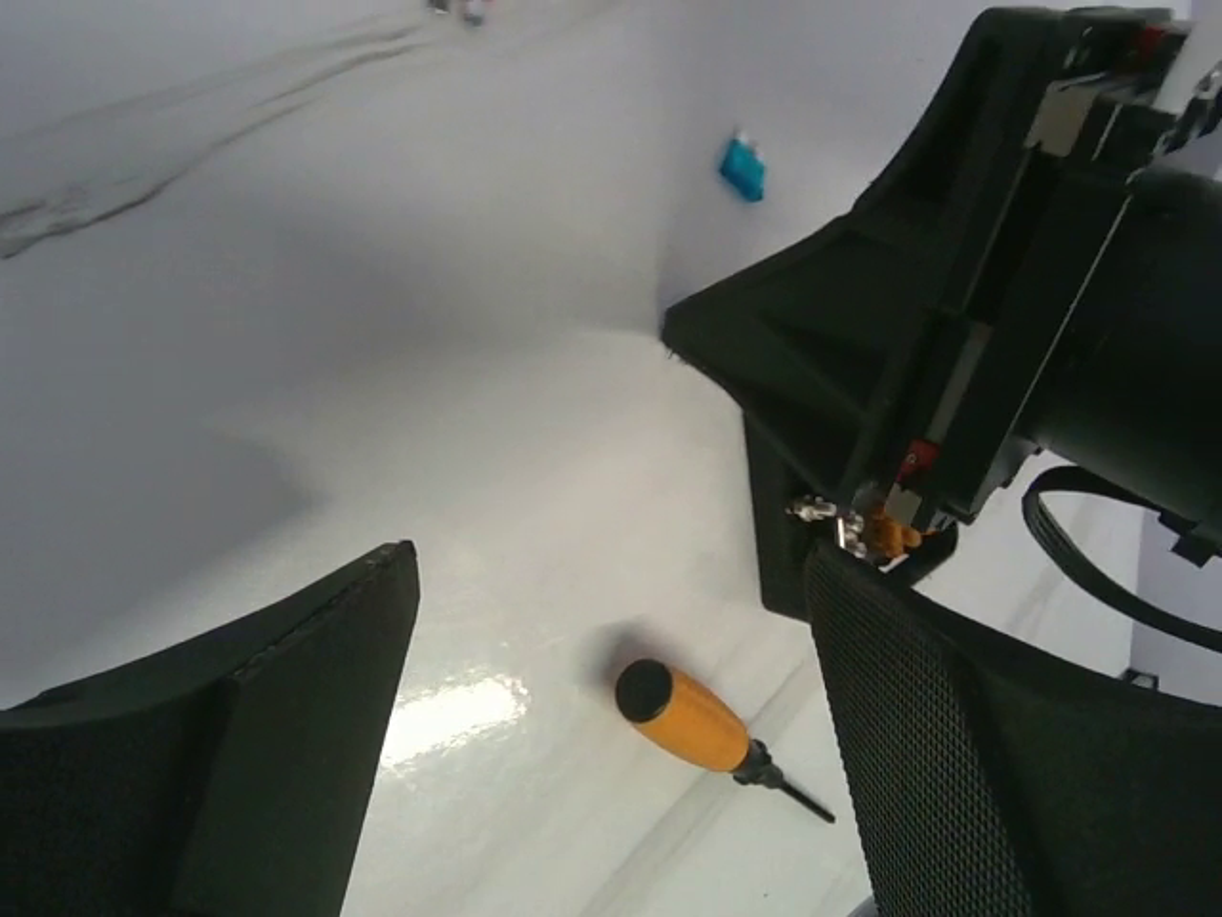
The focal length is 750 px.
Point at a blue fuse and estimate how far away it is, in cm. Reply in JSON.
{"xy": [745, 170], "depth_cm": 23.9}
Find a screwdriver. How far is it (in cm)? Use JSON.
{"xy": [663, 702], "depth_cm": 21.0}
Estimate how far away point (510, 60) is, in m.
0.183
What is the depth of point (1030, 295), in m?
0.127
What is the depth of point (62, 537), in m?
0.133
